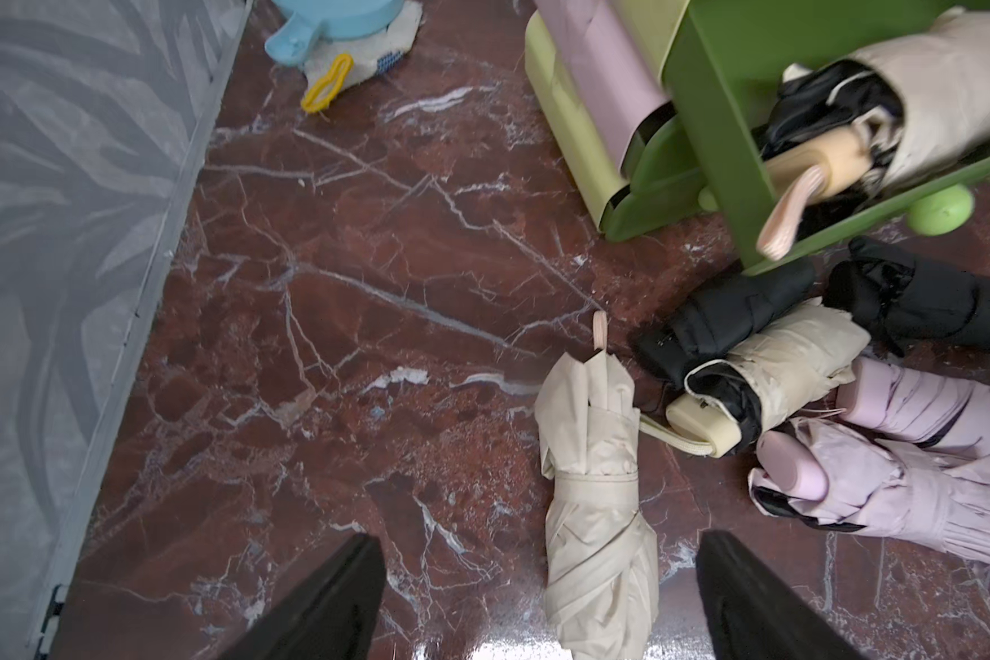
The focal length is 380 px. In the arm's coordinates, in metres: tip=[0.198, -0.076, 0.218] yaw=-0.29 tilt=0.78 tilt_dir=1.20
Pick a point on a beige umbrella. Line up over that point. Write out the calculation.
Beige umbrella: at (599, 537)
Spot straight below the gripper: (519, 494)
Gap right in the picture ≈ 0.050 m
Gap up in the picture ≈ -0.021 m
Picture right, in the arm's axes = (cos(yaw), sin(yaw)) = (cos(-0.29), sin(-0.29)) = (0.958, -0.286)
Picture up, in the arm's axes = (-sin(yaw), cos(yaw)) = (0.286, 0.958)
Move = gap right × picture right + gap up × picture up = 0.050 × (0.958, -0.286) + (-0.021) × (0.286, 0.958) = (0.042, -0.034) m
Goal = tip + move = (0.198, -0.076) + (0.042, -0.034) = (0.240, -0.110) m
Length of the move = √(0.042² + (-0.034)²) = 0.054 m
Lined up before the move (within 0.02 m)? 0.054 ≥ 0.02, so no
